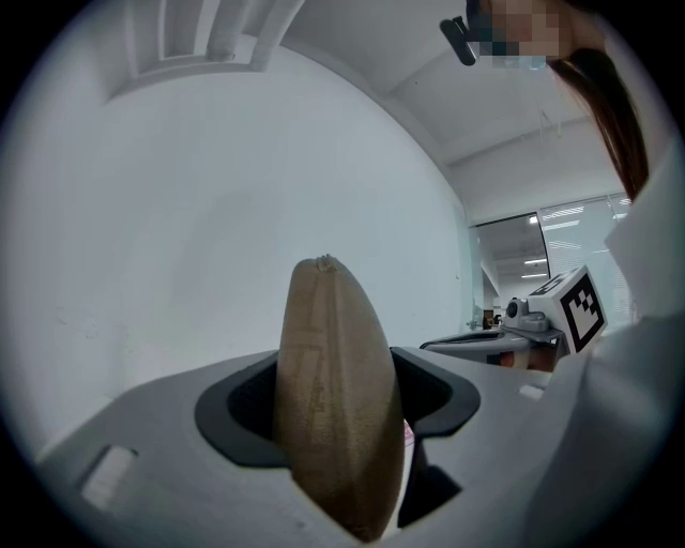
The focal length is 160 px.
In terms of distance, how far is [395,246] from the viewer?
2.427ft

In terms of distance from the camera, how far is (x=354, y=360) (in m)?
0.065

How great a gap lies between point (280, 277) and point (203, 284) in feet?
0.639

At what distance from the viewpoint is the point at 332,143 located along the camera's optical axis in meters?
0.586

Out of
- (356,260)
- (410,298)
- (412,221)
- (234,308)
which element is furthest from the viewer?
(412,221)

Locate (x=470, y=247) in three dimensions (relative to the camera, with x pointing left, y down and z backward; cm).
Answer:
(-156.0, -28.9, -166.2)

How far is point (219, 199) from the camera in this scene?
34.5 centimetres

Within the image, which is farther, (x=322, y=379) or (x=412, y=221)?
(x=412, y=221)

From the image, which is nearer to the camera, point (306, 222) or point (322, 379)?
point (322, 379)

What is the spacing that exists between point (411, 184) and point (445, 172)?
1.944 m

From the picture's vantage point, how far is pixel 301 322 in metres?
0.078

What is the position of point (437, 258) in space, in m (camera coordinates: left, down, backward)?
(-0.656, -0.090, -1.025)

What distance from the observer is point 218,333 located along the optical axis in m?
0.317

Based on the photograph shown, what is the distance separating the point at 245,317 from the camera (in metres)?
0.360

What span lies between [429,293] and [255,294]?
917mm

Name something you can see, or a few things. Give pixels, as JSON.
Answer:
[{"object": "small nub", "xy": [322, 260]}]

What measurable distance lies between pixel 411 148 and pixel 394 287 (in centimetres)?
120.7

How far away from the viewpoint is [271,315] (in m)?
0.398
